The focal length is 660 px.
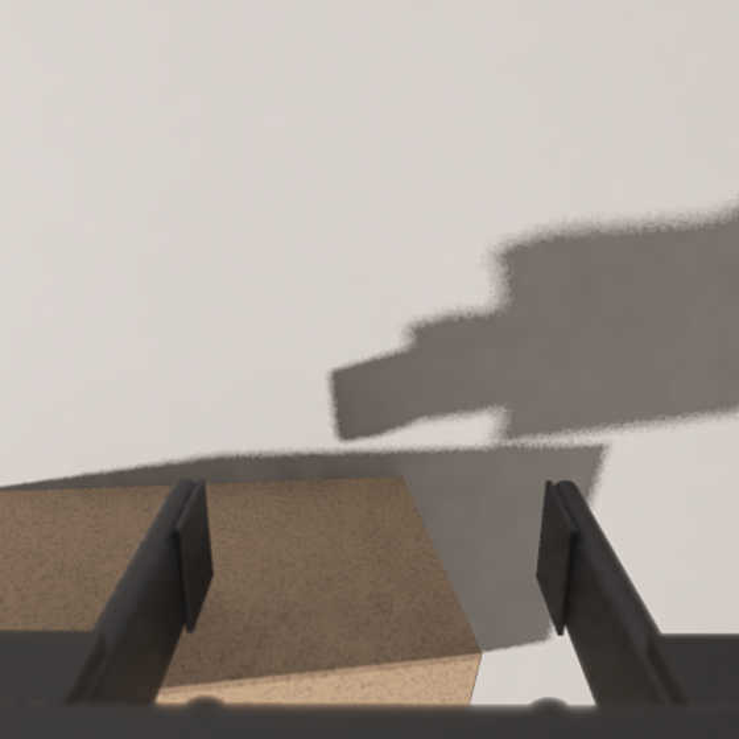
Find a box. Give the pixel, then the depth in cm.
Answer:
(275,597), 14.4 cm

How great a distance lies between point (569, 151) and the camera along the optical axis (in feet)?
0.525

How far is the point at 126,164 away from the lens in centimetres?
14.0

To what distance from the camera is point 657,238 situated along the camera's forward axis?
176 mm

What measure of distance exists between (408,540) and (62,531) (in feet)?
0.271

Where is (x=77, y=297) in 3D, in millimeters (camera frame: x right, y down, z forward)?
(-66, -16, 150)

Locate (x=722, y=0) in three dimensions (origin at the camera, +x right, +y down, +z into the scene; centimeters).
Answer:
(8.1, -8.5, 15.2)

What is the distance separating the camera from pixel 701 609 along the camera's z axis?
0.251 m

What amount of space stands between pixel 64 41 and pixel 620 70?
4.76 inches

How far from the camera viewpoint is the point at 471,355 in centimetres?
17.9

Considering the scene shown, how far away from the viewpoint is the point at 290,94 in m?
0.141

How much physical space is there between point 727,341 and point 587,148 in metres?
0.079

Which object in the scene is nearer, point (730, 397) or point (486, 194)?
point (486, 194)

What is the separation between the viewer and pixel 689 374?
199mm

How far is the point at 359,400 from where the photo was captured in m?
0.178

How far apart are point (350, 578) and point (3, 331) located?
3.81 inches

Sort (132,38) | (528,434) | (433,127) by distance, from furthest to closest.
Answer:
(528,434) → (433,127) → (132,38)

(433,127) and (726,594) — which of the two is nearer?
(433,127)
